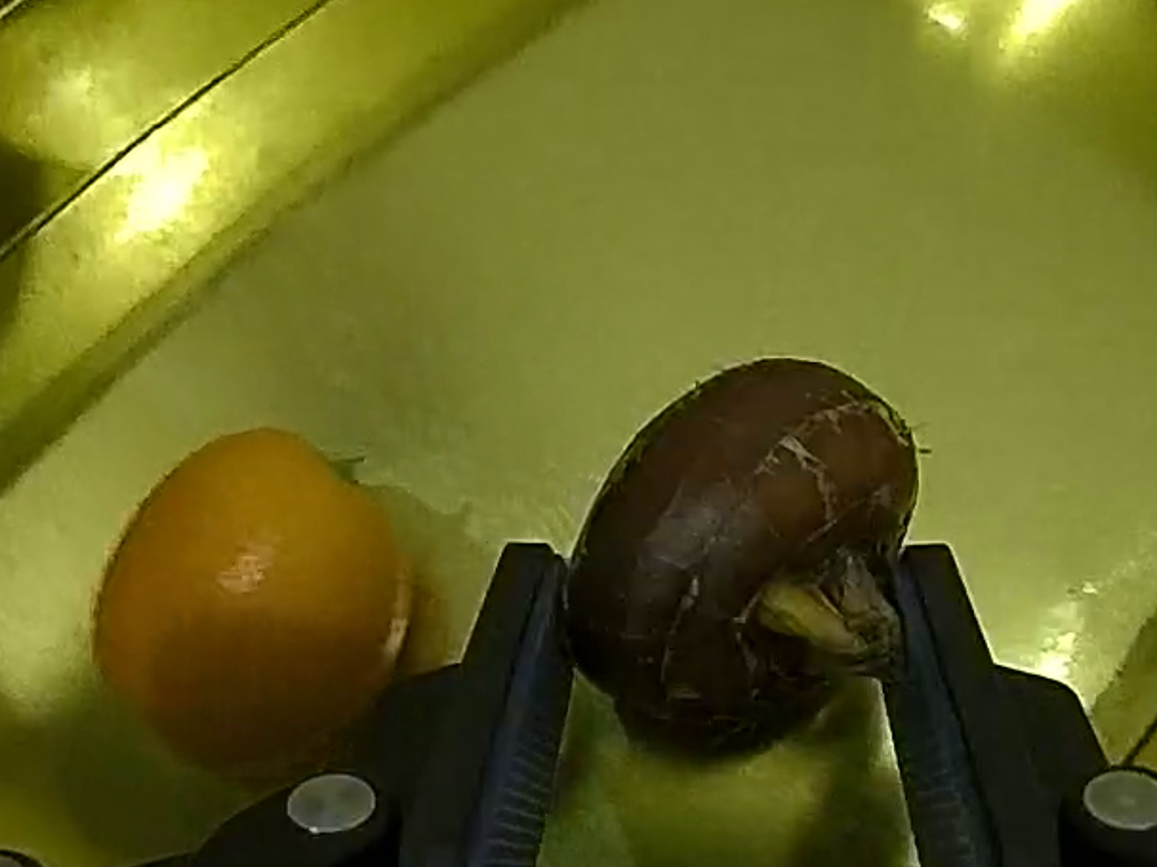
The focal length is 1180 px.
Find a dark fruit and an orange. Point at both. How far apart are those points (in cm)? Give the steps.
Dark fruit: at (734, 555), depth ≈ 10.2 cm
Orange: at (258, 589), depth ≈ 11.6 cm
Gap in the image plane ≈ 5.1 cm
Depth gap = 11.6 - 10.2 = 1.4 cm
Straight-line distance = √(gap in the image plane² + depth gap²) = √(5.1² + 1.4²) = 5.3 cm
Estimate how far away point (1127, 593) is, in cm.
14.8
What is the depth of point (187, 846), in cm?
12.8
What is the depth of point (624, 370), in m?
0.163
